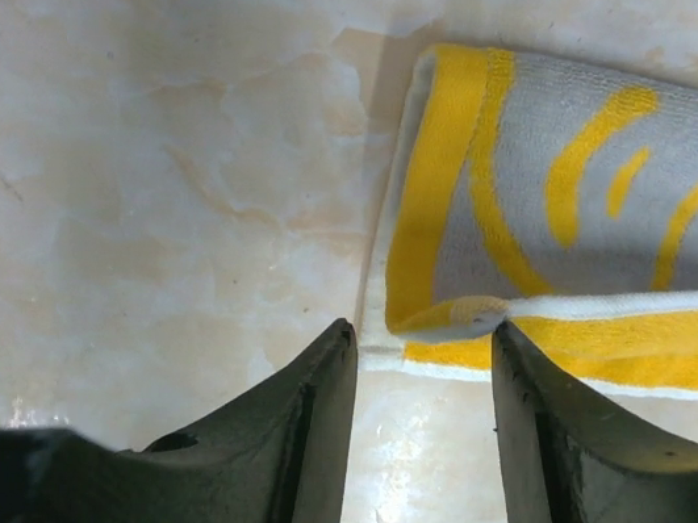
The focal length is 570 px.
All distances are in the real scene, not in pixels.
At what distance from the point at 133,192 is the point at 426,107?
0.288 ft

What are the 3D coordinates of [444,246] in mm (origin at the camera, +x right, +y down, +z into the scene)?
(32, -5, 184)

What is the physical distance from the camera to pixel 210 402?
0.680 feet

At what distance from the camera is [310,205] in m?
0.18

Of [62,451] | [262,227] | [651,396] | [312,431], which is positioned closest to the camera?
[62,451]

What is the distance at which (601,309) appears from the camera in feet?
0.63

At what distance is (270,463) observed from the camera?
0.224 feet

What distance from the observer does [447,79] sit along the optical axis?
6.20 inches

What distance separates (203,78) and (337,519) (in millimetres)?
117

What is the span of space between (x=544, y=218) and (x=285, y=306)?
9.1 cm

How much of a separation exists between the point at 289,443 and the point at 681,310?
176 mm

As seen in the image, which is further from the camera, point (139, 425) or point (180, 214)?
point (139, 425)

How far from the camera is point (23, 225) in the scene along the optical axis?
0.17 meters

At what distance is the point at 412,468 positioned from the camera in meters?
0.23

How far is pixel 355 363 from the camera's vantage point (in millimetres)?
145

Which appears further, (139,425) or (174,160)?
(139,425)

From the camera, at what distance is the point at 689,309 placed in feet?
0.65

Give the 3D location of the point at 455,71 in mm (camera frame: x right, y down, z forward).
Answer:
(30, -53, 157)

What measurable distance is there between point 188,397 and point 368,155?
10.5 centimetres

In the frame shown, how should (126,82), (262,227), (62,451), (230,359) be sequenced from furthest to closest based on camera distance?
1. (230,359)
2. (262,227)
3. (126,82)
4. (62,451)

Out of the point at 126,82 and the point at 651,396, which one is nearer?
the point at 126,82

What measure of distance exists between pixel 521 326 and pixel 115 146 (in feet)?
0.45

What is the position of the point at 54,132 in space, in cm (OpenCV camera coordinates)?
(-7.8, -3.5, 16.3)
